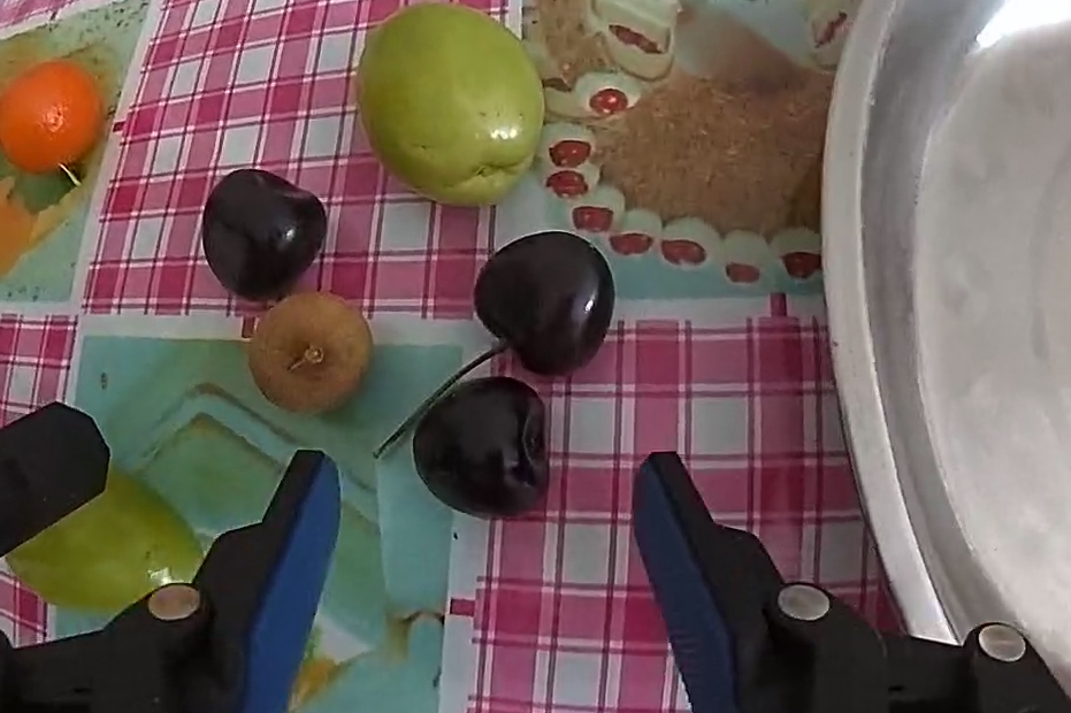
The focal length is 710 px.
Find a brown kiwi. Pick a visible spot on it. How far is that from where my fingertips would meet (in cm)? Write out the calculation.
Where the fingertips would meet: pixel (485, 482), depth ≈ 12.9 cm
Brown kiwi: pixel (313, 346), depth ≈ 13.4 cm
Forward = object depth - fingertip depth = 13.4 - 12.9 = 0.5 cm
Right of the fingertips ≈ -3.3 cm
Down from the fingertips ≈ -2.5 cm
Distance = sqrt(forward^2 + right^2 + down^2) = sqrt(0.5^2 + (-3.3)^2 + (-2.5)^2) = 4.2 cm
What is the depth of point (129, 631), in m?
0.066
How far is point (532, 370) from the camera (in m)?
0.137
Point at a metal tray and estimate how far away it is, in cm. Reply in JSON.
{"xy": [1055, 361], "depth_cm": 11.6}
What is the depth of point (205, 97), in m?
0.191
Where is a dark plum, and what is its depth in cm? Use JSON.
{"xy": [262, 227], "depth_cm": 14.6}
